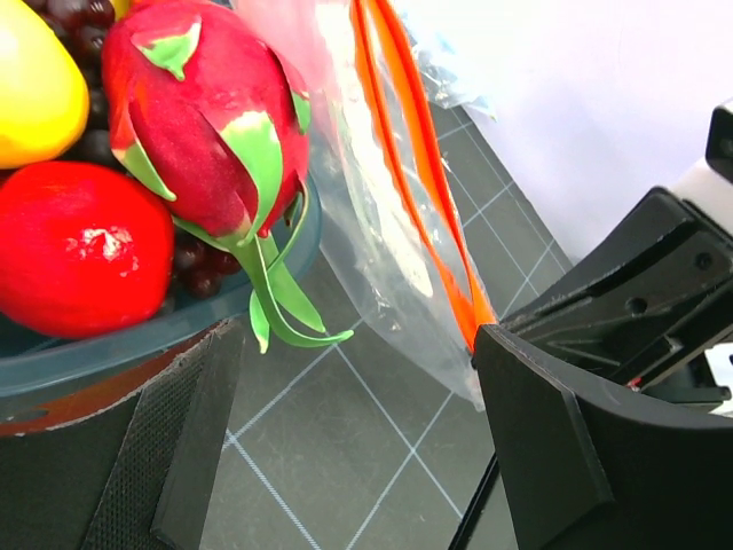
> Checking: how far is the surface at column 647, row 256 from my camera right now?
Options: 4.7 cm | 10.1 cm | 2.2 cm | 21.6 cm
21.6 cm
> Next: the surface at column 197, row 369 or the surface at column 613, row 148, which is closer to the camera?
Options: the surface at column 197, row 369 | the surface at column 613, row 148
the surface at column 197, row 369
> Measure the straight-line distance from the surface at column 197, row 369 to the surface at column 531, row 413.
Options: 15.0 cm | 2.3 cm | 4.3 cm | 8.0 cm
8.0 cm
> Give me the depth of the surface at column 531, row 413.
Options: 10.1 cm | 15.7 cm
10.1 cm
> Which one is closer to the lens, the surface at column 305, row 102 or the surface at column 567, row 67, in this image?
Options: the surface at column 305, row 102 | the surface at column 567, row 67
the surface at column 305, row 102
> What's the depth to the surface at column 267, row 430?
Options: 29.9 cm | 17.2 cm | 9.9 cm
29.9 cm
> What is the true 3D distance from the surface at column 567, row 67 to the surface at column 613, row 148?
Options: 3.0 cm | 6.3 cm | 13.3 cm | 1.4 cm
13.3 cm
